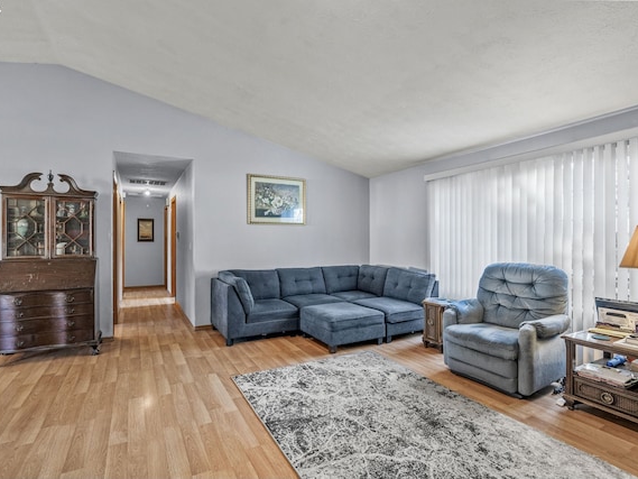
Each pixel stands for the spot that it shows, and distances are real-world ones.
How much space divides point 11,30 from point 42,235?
1.98 meters

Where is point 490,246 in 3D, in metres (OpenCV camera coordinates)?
(1.97, 0.08, 3.91)

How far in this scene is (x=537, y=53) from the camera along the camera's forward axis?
2.24 m

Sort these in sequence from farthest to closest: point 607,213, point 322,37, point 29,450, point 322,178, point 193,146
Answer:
point 322,178, point 193,146, point 607,213, point 322,37, point 29,450

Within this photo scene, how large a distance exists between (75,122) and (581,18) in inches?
188

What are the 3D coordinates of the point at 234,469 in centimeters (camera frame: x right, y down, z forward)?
(-45, 123, 178)

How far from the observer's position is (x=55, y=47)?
3.37 meters

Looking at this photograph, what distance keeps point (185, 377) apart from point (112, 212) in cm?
247

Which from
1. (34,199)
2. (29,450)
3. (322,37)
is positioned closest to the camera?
(29,450)

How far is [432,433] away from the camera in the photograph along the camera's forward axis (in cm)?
211

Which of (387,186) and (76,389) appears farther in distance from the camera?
(387,186)

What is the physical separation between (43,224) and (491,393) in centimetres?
466

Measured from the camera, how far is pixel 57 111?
378 cm

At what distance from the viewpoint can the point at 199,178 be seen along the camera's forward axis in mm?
4491

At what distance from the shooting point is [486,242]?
3963 mm

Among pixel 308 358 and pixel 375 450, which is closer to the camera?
pixel 375 450

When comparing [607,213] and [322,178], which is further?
[322,178]

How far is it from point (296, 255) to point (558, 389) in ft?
11.5

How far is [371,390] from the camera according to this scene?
2703 mm

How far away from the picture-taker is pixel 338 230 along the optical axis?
5607 mm

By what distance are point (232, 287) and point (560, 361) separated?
10.6ft

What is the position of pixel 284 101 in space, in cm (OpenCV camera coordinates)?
(-38, -150, 362)

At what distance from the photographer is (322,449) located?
1947 millimetres
